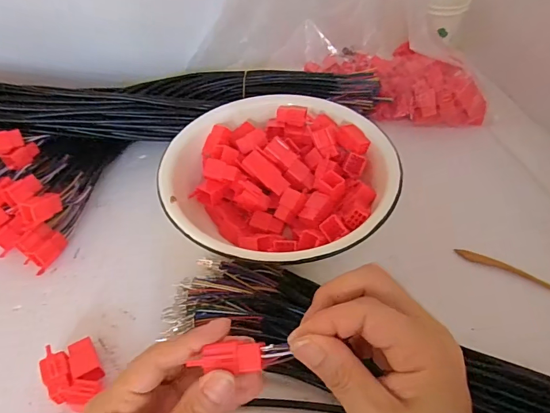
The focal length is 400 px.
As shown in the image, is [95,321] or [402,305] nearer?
[402,305]

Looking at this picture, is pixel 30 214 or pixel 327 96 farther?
pixel 327 96

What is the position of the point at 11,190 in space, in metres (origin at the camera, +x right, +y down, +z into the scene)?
(-0.245, -0.015, 0.373)

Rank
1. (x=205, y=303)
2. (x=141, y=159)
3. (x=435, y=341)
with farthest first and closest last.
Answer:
1. (x=141, y=159)
2. (x=205, y=303)
3. (x=435, y=341)

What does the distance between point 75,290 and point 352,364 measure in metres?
0.276

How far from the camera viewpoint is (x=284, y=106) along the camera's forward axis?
0.427 m

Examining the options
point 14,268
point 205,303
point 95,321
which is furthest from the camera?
point 14,268

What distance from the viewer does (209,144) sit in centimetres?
41.5

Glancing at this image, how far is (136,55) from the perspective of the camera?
621mm

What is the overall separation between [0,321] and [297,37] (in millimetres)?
466

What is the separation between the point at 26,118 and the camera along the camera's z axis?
433mm

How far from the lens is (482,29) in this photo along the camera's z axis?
2.046 ft

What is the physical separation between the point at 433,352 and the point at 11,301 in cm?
35.0

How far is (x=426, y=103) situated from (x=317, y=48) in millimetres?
165

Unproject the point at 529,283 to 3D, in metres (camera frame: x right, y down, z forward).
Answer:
(0.220, 0.067, 0.349)

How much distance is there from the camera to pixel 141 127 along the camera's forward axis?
19.00 inches

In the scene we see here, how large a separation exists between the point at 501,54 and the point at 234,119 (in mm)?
452

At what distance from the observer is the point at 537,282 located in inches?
13.67

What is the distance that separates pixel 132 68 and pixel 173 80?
5.77 inches

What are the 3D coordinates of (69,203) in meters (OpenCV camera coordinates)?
(-0.203, -0.003, 0.398)

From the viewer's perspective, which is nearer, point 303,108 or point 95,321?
point 95,321

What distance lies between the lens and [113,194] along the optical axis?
439 millimetres

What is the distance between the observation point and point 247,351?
0.207 m
